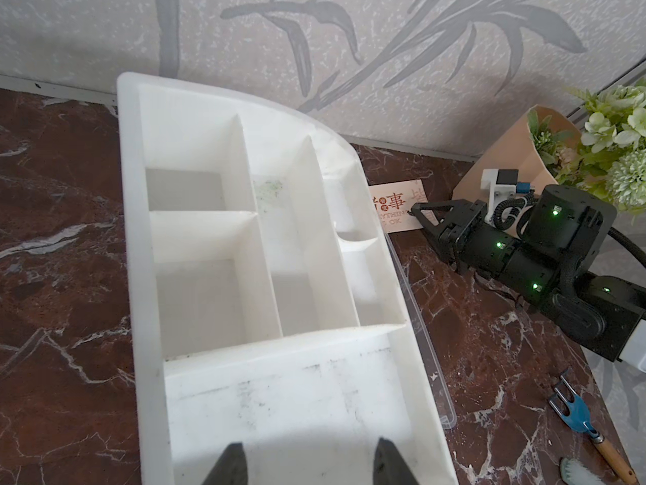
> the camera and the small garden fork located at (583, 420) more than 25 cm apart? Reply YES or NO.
YES
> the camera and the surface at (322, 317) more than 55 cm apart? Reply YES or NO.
NO
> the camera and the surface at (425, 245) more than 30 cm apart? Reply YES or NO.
YES
